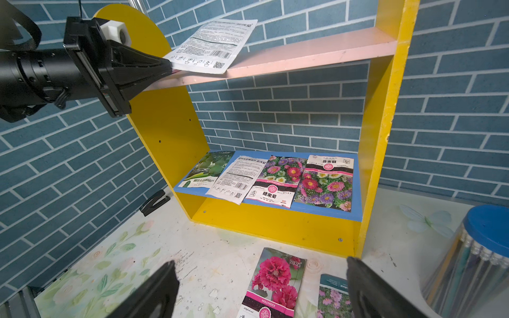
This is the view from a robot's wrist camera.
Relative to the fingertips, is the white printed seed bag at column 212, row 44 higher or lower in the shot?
higher
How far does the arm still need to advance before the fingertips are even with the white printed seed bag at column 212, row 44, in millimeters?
approximately 297 millimeters
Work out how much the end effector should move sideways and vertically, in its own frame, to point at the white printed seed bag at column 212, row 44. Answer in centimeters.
7.9 centimeters to the left, then 12.4 centimeters up
